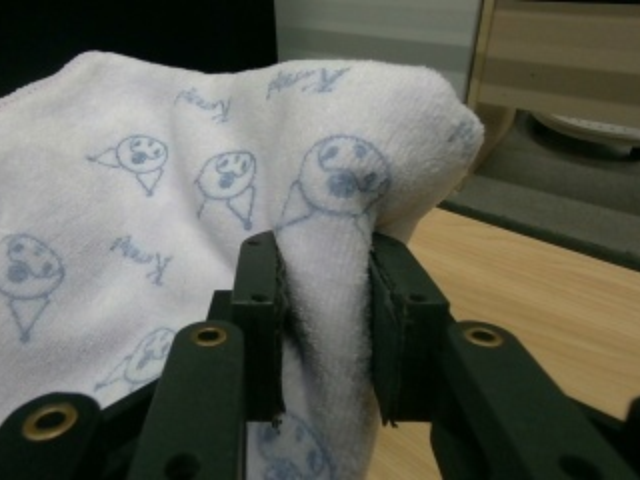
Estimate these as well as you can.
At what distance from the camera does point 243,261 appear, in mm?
Approx. 87 mm.

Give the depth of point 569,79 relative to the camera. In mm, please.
Approx. 1212 mm.

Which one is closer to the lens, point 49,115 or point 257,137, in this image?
Point 257,137.

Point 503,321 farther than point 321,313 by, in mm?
Approx. 282 mm.

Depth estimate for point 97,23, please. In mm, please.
Approx. 934 mm.

